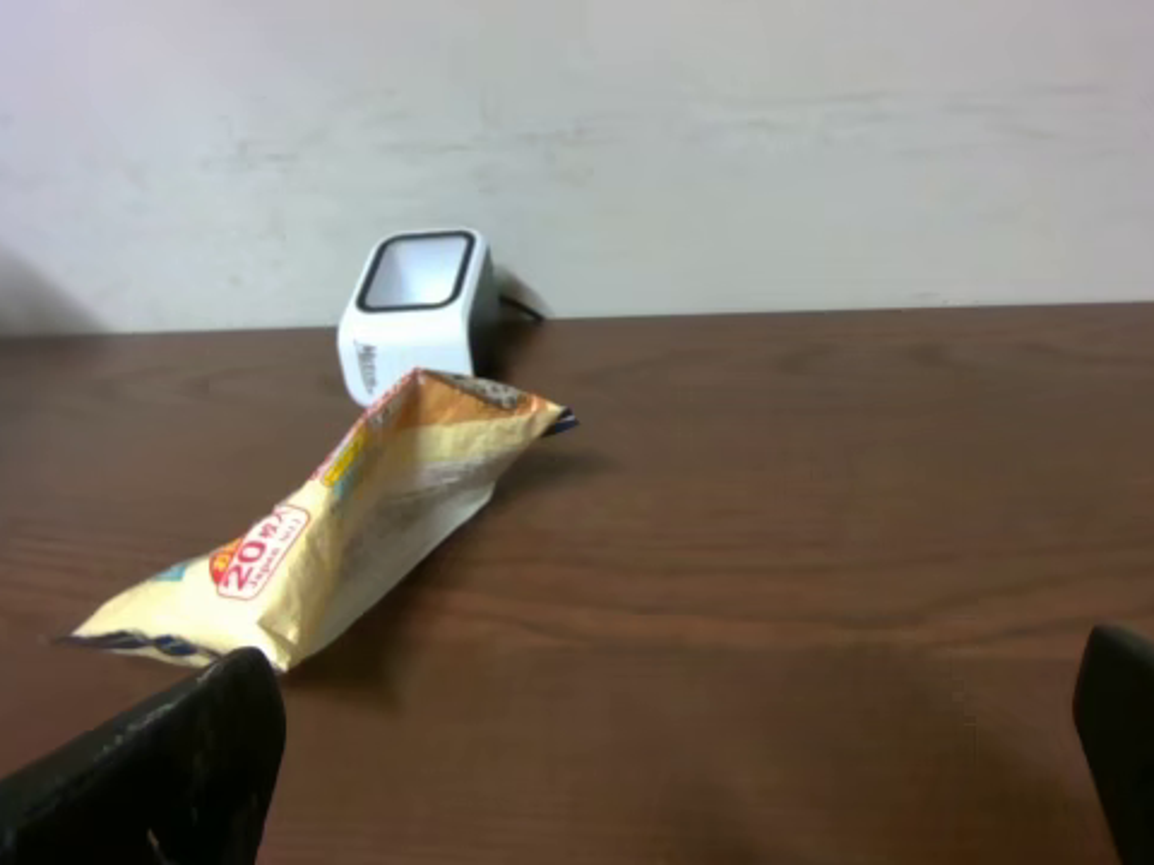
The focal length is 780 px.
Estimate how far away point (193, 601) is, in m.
0.286
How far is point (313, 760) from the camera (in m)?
0.291
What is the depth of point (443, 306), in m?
0.500
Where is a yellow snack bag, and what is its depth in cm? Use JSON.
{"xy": [277, 589], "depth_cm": 28.0}
